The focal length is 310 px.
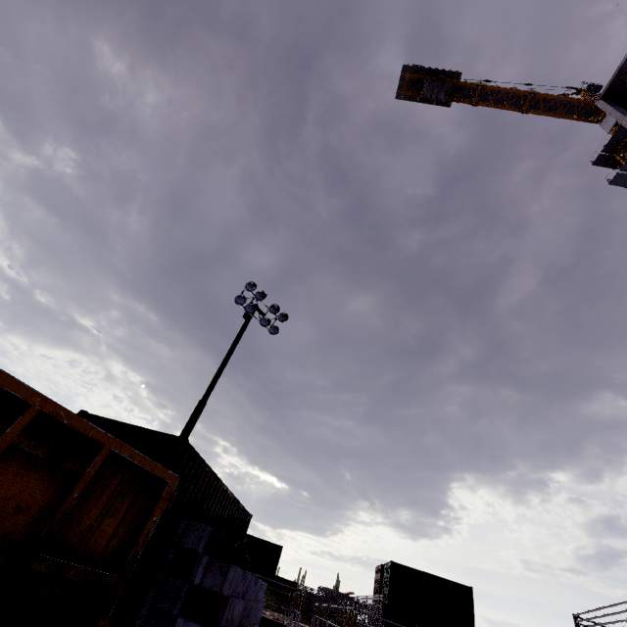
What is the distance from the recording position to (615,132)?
95.5 ft

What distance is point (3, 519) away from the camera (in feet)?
8.38

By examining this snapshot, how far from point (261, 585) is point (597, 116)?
5060 cm

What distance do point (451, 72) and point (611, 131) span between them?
1775 cm

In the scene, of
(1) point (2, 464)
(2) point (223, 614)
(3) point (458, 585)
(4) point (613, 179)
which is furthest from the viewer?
(4) point (613, 179)

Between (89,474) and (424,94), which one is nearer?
(89,474)

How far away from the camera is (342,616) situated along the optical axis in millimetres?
10281

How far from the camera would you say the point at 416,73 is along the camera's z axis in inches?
1426

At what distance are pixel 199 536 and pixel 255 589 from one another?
256cm

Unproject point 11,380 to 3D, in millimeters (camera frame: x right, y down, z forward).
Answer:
(-2557, 568, 2652)

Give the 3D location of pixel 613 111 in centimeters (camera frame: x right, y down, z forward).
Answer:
(1493, -1006, 1559)

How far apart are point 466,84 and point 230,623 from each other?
154 ft

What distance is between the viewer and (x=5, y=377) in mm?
2623

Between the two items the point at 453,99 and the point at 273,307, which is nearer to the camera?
the point at 273,307

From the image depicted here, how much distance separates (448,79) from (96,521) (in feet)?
153

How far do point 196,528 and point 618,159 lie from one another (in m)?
43.0

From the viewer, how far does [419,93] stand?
37.3 m

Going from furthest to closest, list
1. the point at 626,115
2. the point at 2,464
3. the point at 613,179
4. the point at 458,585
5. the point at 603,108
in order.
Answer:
the point at 613,179, the point at 458,585, the point at 603,108, the point at 626,115, the point at 2,464

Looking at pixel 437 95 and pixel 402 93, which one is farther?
pixel 402 93

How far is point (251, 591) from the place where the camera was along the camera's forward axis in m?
6.39

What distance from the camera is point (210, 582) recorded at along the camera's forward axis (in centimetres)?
498

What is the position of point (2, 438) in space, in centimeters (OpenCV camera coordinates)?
(-255, 102, 257)

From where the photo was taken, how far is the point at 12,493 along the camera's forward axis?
262 centimetres
